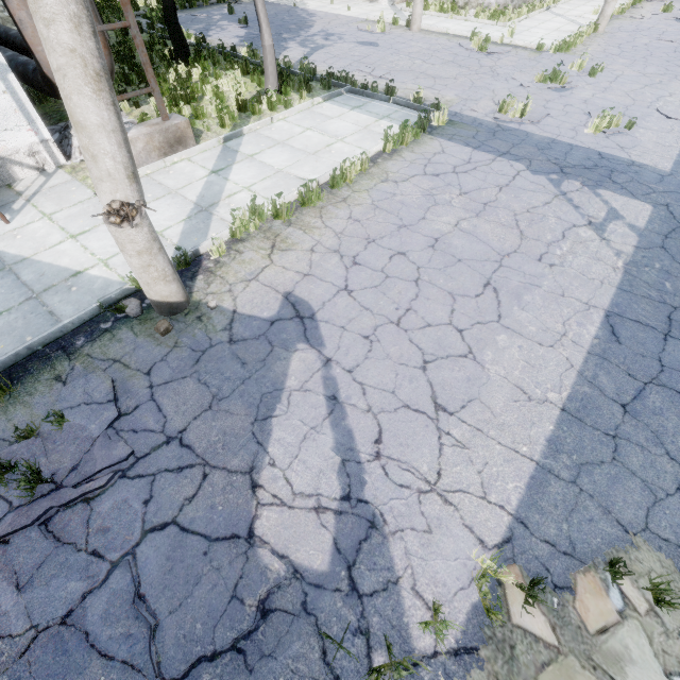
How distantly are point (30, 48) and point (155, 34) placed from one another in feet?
31.2

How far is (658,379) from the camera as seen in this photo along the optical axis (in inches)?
165

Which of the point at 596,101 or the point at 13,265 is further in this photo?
the point at 596,101

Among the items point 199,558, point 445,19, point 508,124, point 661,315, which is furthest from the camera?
point 445,19

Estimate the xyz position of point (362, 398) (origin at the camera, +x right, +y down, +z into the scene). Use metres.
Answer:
(0.27, 0.69, 3.99)

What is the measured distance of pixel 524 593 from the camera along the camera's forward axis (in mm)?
2824

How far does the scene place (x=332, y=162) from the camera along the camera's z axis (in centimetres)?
748

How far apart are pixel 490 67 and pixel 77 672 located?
56.7 ft

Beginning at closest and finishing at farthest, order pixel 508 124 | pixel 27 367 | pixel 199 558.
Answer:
pixel 199 558 → pixel 27 367 → pixel 508 124

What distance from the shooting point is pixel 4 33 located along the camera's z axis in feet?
31.6

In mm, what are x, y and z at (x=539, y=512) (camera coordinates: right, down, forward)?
(1909, 1654, 3258)

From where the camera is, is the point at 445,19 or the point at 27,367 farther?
the point at 445,19

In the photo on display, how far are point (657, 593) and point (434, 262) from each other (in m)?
4.44

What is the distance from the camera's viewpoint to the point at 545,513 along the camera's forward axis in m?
3.25

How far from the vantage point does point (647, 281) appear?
209 inches

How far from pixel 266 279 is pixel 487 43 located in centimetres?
1634

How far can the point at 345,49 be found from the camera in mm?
13562

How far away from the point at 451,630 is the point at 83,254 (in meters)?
6.92

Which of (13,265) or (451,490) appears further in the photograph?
(13,265)

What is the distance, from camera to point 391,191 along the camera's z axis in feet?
22.5

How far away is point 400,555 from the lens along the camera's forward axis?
3.03 m

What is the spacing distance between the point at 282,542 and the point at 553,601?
2.31 meters

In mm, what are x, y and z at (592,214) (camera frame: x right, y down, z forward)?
(4781, -2385, 6441)
